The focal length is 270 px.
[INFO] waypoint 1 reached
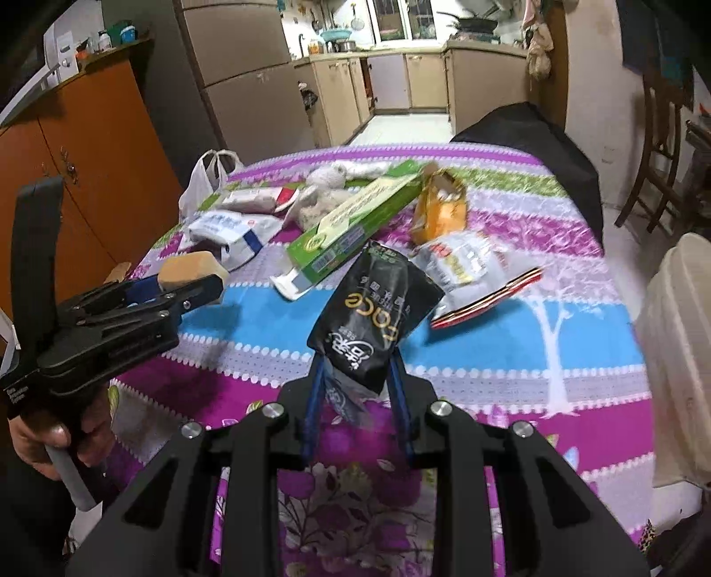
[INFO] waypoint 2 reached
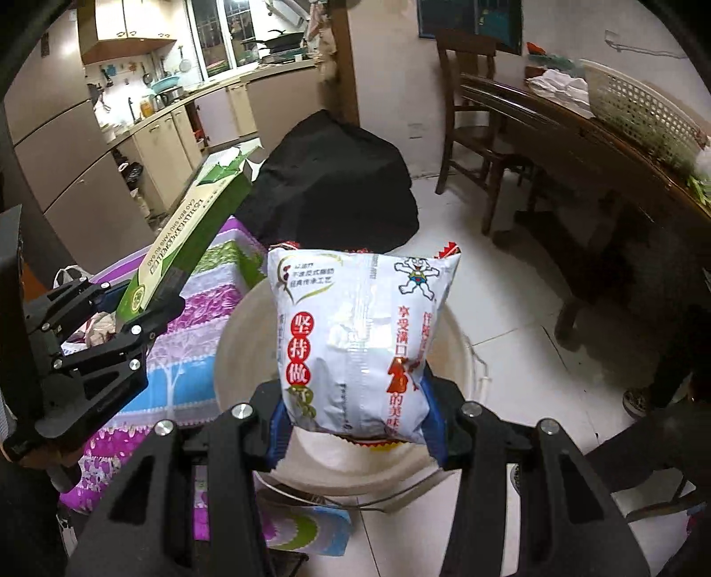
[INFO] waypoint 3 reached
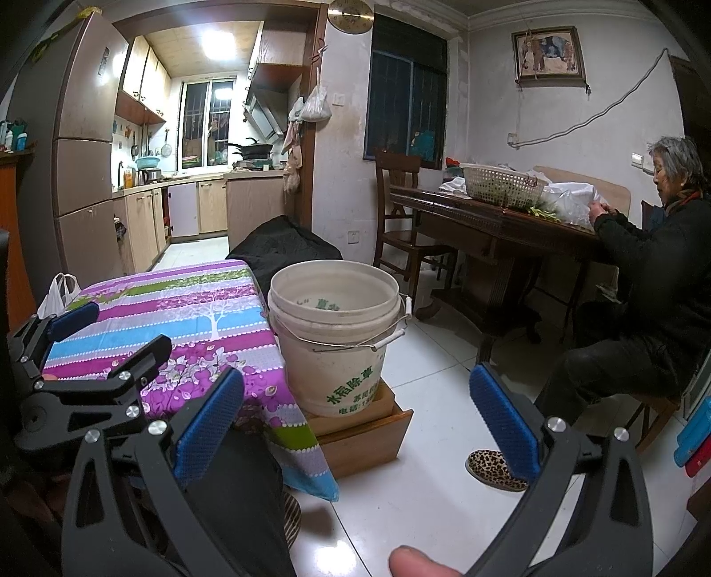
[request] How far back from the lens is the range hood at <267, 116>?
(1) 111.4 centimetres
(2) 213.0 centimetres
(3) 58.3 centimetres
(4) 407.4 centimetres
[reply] 2
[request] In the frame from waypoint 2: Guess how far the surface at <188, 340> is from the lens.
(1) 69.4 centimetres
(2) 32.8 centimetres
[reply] 2
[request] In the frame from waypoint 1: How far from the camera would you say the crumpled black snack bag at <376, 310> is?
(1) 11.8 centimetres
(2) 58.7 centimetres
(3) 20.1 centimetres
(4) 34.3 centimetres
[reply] 1
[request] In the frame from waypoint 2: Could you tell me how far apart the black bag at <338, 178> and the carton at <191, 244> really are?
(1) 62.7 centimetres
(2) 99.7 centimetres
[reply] 2
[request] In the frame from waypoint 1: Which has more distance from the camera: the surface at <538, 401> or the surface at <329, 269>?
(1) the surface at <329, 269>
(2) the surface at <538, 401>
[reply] 1
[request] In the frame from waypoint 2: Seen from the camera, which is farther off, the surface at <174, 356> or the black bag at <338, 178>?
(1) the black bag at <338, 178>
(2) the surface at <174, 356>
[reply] 1
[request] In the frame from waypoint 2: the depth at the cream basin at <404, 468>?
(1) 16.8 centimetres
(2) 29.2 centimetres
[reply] 1
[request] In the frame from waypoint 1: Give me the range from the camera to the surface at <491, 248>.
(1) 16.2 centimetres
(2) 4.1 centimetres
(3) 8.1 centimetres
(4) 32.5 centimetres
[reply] 1
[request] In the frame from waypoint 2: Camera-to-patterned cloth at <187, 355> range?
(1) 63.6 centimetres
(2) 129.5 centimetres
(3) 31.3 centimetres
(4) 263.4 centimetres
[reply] 3
